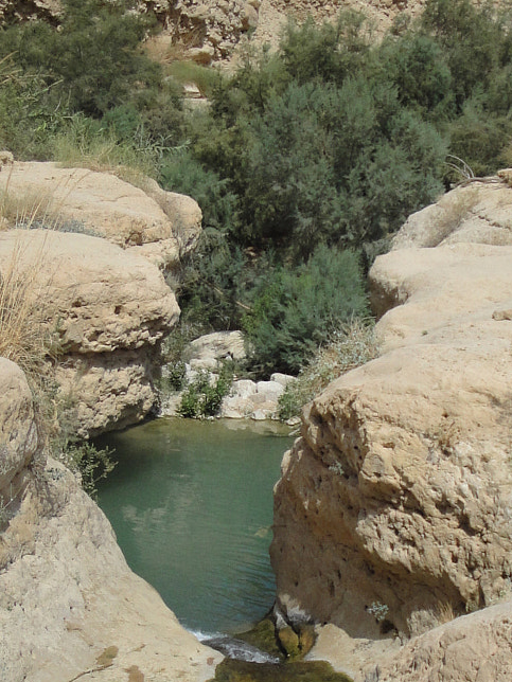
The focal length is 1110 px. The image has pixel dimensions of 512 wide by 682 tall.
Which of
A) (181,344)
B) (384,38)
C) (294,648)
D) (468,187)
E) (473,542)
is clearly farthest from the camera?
(384,38)

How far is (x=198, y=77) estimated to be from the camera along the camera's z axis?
17440mm

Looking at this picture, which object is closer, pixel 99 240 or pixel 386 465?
pixel 386 465

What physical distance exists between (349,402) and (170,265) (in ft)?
15.9

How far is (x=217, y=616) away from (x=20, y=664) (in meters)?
2.04

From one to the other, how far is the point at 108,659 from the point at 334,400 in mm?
1665

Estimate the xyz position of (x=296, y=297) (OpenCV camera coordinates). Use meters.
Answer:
(0.49, -0.50, 13.29)

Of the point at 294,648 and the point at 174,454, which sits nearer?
the point at 294,648

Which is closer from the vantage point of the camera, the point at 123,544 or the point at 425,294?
the point at 425,294

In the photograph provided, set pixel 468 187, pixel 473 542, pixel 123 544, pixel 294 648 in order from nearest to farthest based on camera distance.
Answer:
pixel 473 542, pixel 294 648, pixel 123 544, pixel 468 187

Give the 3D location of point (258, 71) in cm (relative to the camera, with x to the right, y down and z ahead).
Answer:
(6, -383, 1664)

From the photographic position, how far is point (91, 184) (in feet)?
31.9

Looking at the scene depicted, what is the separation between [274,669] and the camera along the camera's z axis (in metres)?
5.45

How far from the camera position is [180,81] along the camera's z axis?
55.2ft

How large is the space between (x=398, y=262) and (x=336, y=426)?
8.11 feet

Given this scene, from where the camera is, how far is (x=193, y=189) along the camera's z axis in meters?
14.4

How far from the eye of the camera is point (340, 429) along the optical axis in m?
5.11

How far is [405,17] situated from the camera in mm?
20273

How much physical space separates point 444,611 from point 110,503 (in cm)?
461

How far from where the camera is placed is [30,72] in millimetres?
14395

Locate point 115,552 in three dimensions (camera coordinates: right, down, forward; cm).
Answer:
(-80, 120, 625)

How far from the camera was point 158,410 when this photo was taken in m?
11.4

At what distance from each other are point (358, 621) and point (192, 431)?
19.9 feet
